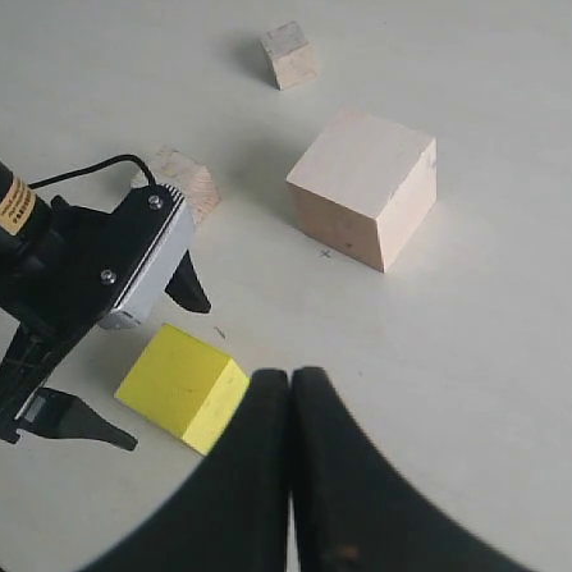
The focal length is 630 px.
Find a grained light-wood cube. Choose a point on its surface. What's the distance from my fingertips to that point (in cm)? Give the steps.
Where the fingertips would meet: at (289, 417), depth ≈ 12.0 cm
Grained light-wood cube: at (365, 181), depth ≈ 44.7 cm
Forward = object depth - fingertip depth = 44.7 - 12.0 = 32.7 cm
Right of the fingertips ≈ 5.8 cm
Down from the fingertips ≈ -7.6 cm
Distance = √(forward² + right² + down²) = √(32.7² + 5.8² + (-7.6)²) = 34.1 cm
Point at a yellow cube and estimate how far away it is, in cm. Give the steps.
Position in the image: (183, 385)
Edge pixels: (160, 425), (211, 347)
Size in pixels = √((211 - 160)² + (425 - 347)²) = 93 px
Physical size ≈ 5.9 cm
Distance = focal length · physical size / size in pixels = 630 · 5.9 / 93 = 40.0 cm
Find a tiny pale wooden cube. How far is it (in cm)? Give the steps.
Position in the image: (286, 44)
Edge pixels: (279, 28), (300, 83)
Size in pixels = √((300 - 279)² + (83 - 28)²) = 59 px
Physical size ≈ 5.5 cm
Distance = focal length · physical size / size in pixels = 630 · 5.5 / 59 = 58.7 cm
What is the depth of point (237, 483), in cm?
7.8
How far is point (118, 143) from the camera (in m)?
0.63
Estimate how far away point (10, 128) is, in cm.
67.9
